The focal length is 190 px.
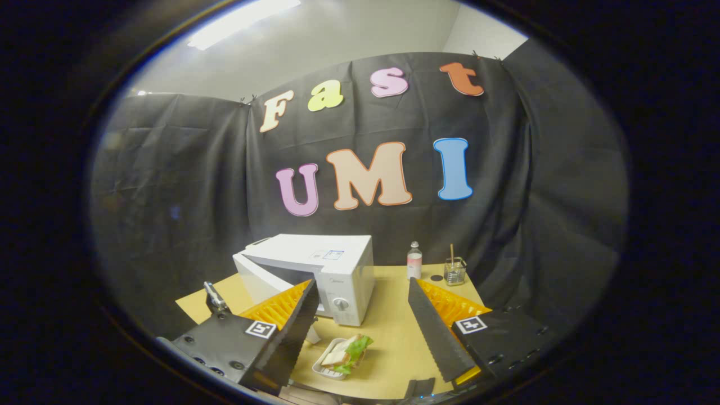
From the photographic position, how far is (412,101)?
26.72 inches

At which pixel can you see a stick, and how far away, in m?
(452, 256), 0.640 m

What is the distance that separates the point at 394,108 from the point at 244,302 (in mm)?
1162

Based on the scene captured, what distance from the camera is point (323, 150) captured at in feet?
2.709

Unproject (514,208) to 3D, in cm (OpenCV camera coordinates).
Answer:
(70.6, 1.4, 62.3)

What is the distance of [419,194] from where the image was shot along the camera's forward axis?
74.1cm

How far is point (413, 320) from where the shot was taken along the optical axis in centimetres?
43.1

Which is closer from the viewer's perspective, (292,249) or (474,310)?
(474,310)

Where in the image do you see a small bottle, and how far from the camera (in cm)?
(414, 261), 66.3 cm

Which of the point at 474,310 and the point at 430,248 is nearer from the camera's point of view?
the point at 474,310

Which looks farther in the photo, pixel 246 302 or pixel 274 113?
pixel 274 113

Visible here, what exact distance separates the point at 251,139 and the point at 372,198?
953mm

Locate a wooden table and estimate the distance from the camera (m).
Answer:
[388,332], 0.392 m

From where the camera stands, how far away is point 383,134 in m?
0.738

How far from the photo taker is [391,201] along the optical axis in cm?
77.5

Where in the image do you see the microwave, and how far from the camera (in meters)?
[315, 270], 0.414 meters

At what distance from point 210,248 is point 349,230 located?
0.865 m

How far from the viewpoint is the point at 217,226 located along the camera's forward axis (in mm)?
846

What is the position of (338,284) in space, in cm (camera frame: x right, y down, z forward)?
(-5.5, 20.8, 38.7)

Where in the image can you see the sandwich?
(346,354)

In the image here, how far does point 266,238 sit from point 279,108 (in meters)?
0.945

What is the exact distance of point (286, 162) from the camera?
0.907m
